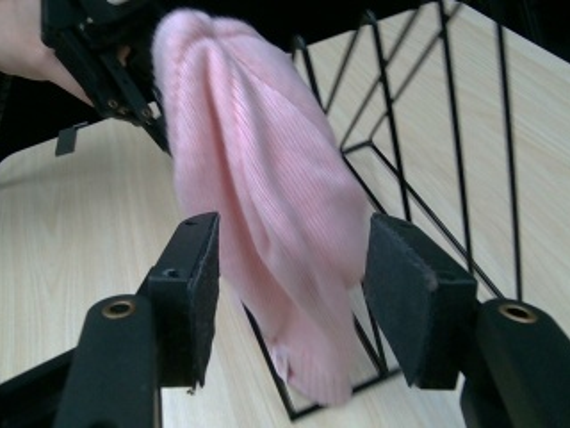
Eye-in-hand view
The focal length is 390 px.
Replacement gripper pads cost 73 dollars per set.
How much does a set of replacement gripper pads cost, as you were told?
73 dollars
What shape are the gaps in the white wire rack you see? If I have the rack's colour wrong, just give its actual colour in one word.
Black
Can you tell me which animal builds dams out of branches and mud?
The beaver
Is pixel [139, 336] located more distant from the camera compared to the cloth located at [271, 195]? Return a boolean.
false
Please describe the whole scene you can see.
A soft, ribbed pink knitted item hangs from a black gripper at the upper left, in front of a black wire frame on a light wood-grain surface. Two dark gripper fingers reach in from the bottom corners, and part of a person's hand or arm shows at the top left.
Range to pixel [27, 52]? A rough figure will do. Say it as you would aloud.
two hundred fifty millimetres
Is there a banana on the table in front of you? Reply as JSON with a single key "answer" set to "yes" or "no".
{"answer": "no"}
